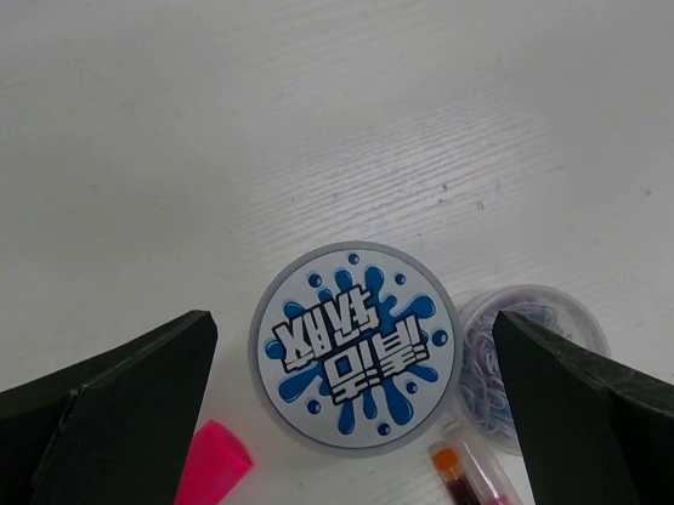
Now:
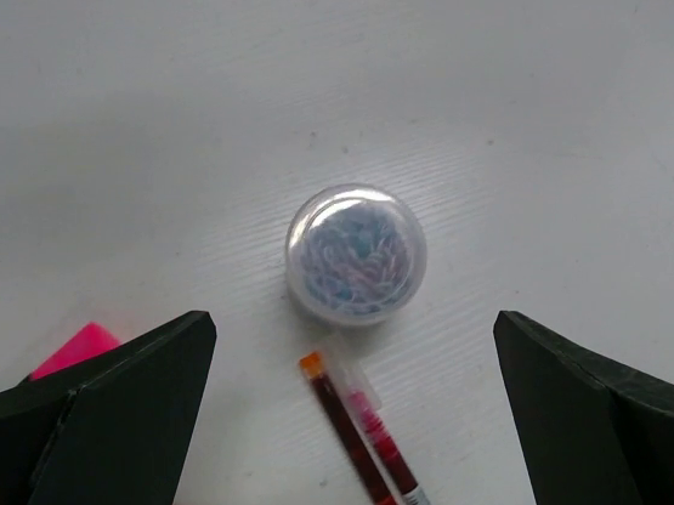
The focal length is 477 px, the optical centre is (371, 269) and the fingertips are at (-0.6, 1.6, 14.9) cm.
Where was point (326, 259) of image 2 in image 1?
[487, 367]
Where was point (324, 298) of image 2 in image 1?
[483, 415]
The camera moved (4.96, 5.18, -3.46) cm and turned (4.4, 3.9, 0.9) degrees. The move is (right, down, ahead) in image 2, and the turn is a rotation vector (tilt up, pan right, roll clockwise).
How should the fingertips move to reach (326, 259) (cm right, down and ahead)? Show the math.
In image 1: (487, 367)
Lens distortion: small
Without the rotation = (487, 367) rotated by (-4.4, -3.9, -0.9) degrees = (457, 403)
Shift in y = 403 - 259 = 144 px
Pixels from centre = 403 - 269 = 134 px
Depth = (focal length × move down - pixels from centre × move ahead) / shift = (477 × 5.18 - 134 × (-3.46)) / 144 = (2470.86 - (-463.64)) / 144 = 2934.5 / 144 = 20.4 cm
Right of the camera = (x - centre x) × depth / focal length = (326 - 371) × 20.4 / 477 = -1.9 cm
Down from the camera = (y - centre y) × depth / focal length = (259 - 269) × 20.4 / 477 = -0.4 cm
Offset = (right, down, depth) - fingertips = (-1.9, -0.4, 20.4) - (-0.6, 1.6, 14.9) = (-1.3, -2.0, 5.5) cm
If I closed now, would that point be between the fingertips? no
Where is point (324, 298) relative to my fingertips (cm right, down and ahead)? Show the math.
In image 1: (483, 415)
Lens distortion: small
Without the rotation = (483, 415) rotated by (-4.4, -3.9, -0.9) degrees = (454, 452)
Shift in y = 452 - 298 = 154 px
Pixels from centre = 452 - 269 = 183 px
Depth = (focal length × move down - pixels from centre × move ahead) / shift = (477 × 5.18 - 183 × (-3.46)) / 154 = (2470.86 - (-633.18)) / 154 = 3104.04 / 154 = 20.2 cm
Right of the camera = (x - centre x) × depth / focal length = (324 - 371) × 20.2 / 477 = -2.0 cm
Down from the camera = (y - centre y) × depth / focal length = (298 - 269) × 20.2 / 477 = 1.2 cm
Offset = (right, down, depth) - fingertips = (-2.0, 1.2, 20.2) - (-0.6, 1.6, 14.9) = (-1.4, -0.4, 5.3) cm
If I closed now, would that point be between the fingertips? no
